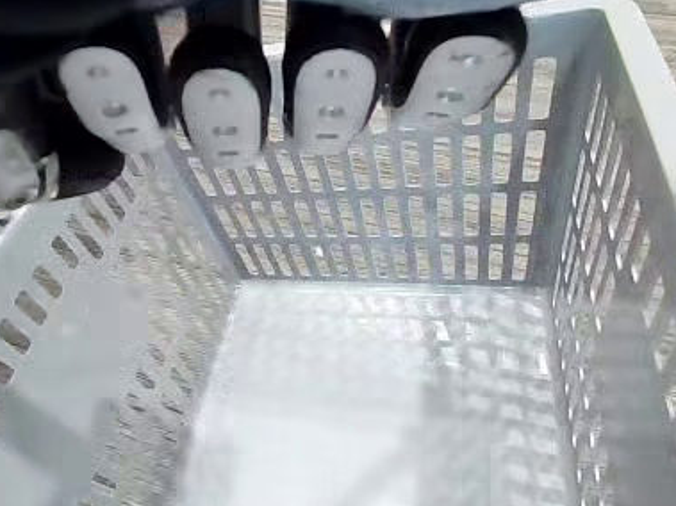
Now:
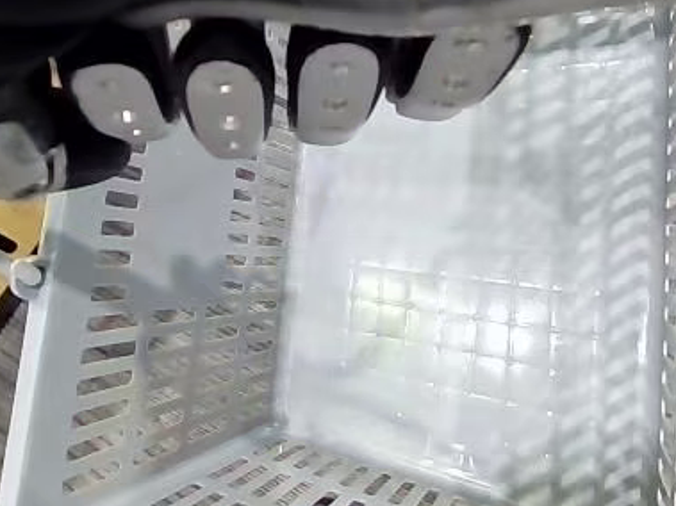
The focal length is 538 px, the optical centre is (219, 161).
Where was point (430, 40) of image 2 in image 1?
on the gripper
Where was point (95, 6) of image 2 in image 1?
on the gripper
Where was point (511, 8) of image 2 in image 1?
on the gripper
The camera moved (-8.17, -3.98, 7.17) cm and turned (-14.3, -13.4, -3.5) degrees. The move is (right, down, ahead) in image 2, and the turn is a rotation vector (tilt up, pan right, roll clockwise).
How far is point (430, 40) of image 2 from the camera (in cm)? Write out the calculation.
Same point in image 1: it moves with the camera, so can't triangulate
Estimated depth ≈ 7.8 cm
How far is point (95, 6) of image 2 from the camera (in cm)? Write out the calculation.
Same point in image 1: it moves with the camera, so can't triangulate
Estimated depth ≈ 6.2 cm
